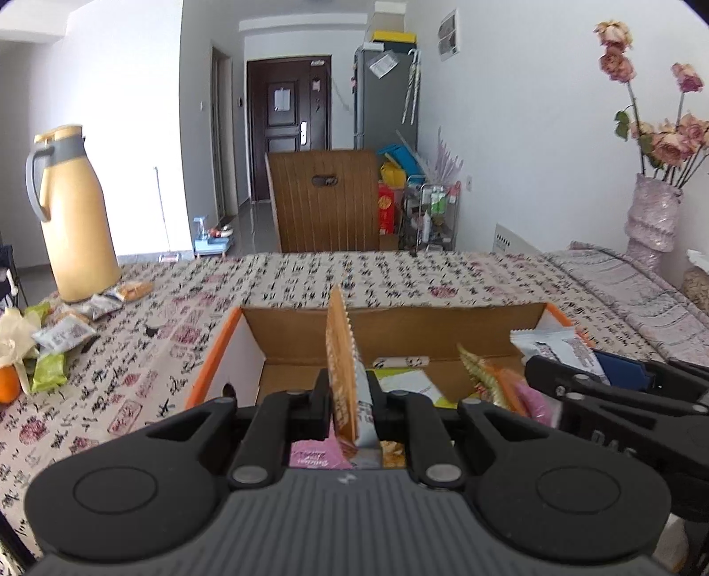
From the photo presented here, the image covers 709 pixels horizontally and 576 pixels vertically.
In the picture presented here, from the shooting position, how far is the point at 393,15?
2.56 meters

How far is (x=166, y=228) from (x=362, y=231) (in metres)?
2.06

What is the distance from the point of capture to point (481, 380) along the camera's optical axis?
0.828ft

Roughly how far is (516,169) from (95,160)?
3.08 meters

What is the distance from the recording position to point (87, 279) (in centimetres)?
44.4

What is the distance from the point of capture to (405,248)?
2070 millimetres

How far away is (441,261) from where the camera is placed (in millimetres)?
591

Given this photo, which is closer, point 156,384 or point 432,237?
point 156,384

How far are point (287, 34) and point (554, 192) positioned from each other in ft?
13.80

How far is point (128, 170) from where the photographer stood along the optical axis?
2155mm

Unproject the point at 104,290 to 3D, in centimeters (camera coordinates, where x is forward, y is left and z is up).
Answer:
(47.2, 43.4, 1.1)

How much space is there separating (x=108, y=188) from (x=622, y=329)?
127.08 inches

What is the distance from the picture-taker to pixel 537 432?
6.9 cm

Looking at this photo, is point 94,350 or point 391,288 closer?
point 94,350

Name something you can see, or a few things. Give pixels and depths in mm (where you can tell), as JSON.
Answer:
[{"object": "open cardboard box", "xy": [399, 324], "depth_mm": 314}, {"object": "tall yellow thermos jug", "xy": [73, 217], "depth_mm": 397}, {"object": "orange snack packet", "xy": [341, 355]}]

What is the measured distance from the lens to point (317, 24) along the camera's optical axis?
317.4cm

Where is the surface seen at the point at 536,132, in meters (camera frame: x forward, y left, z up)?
(1.045, -0.743, 0.651)

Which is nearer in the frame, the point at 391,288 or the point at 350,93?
the point at 391,288
